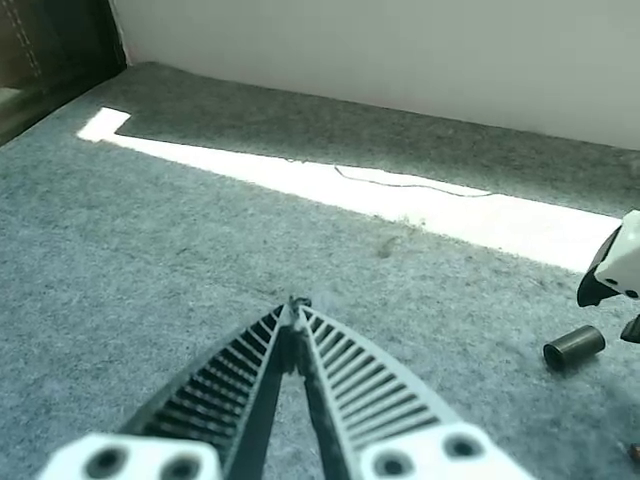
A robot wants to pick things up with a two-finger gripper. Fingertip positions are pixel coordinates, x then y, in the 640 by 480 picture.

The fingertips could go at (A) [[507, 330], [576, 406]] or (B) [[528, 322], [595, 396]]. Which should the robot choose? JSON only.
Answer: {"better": "B", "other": "slips"}

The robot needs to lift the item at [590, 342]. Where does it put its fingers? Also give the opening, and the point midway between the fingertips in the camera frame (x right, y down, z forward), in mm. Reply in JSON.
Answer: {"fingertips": [[549, 328], [596, 377]], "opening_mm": 39, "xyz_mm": [162, 73, 291]}

